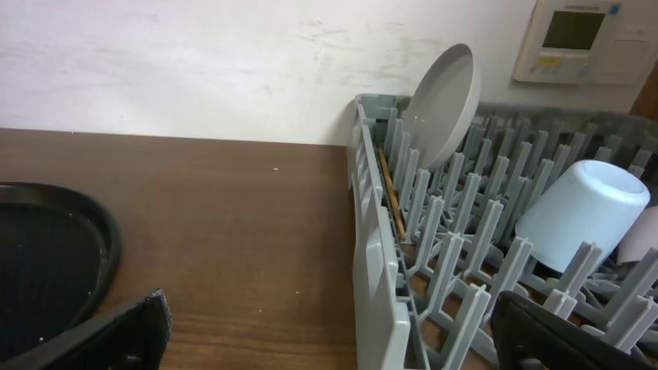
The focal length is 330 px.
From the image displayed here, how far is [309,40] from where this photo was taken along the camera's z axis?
53.5 cm

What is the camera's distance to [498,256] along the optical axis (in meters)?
0.347

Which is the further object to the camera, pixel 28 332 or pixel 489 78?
pixel 489 78

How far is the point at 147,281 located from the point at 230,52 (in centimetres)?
38.3

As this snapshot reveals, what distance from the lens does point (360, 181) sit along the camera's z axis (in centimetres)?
35.7

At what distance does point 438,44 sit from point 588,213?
37.0 cm

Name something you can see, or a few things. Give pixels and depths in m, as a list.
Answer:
- white wall (207, 62): 0.551 m

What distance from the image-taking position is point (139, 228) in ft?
1.257

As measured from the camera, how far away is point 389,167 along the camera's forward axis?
50.6 centimetres

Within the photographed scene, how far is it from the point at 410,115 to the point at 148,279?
0.418 m

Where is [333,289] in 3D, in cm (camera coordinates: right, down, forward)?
(0.7, 10.2, 32.1)

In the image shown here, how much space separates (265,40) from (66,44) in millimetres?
325

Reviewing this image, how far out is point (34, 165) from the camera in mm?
494

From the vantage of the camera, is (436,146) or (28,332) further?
(436,146)

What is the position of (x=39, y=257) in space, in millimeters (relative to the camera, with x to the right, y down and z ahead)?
(-286, 74, 330)

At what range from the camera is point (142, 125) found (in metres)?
0.605

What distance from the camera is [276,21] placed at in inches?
20.50

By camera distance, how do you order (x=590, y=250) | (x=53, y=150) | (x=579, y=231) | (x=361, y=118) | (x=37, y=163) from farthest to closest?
(x=53, y=150) > (x=37, y=163) > (x=361, y=118) > (x=579, y=231) > (x=590, y=250)
